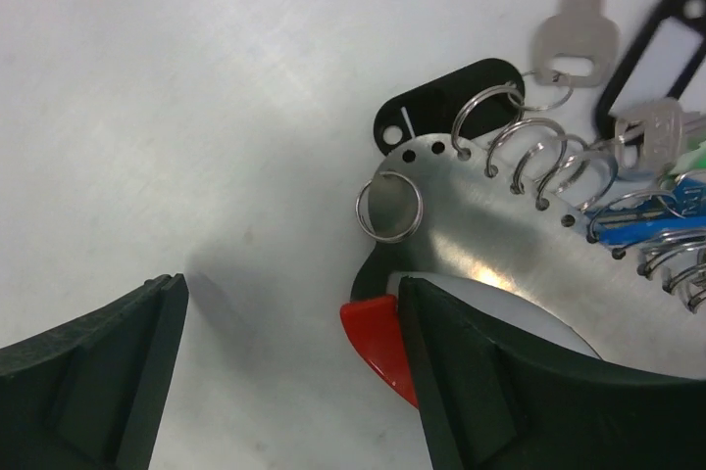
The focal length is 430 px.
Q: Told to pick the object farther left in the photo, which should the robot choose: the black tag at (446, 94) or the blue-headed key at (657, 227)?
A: the black tag
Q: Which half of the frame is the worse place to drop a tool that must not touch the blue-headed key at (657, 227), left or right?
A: right
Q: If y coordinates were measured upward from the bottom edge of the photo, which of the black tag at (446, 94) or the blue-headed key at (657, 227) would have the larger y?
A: the black tag
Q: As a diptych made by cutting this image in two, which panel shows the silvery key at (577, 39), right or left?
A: right
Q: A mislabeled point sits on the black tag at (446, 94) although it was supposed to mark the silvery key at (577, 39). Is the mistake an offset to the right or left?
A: left
